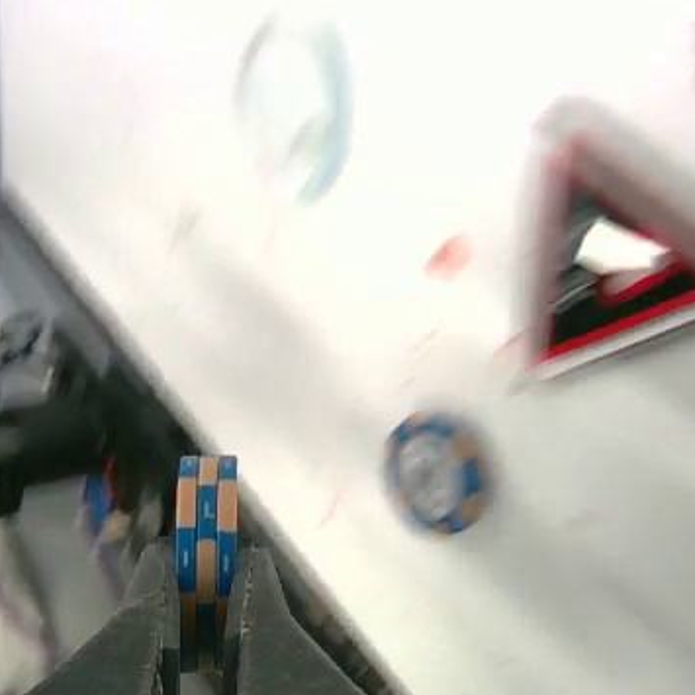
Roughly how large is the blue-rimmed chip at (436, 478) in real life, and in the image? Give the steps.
Actual span ≈ 3.8 cm
Edges: (436, 414), (436, 531)
Apparent span = 531 - 414 = 117 px
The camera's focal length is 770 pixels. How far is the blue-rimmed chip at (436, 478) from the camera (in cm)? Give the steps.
Depth = focal length · actual span / apparent span = 770 · 3.8 / 117 = 25.0 cm
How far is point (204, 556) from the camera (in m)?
0.127
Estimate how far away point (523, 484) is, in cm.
22.3
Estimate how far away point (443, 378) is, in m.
0.242
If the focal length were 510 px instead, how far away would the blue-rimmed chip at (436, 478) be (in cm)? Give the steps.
Depth = focal length · actual span / apparent span = 510 · 3.8 / 117 = 16.6 cm
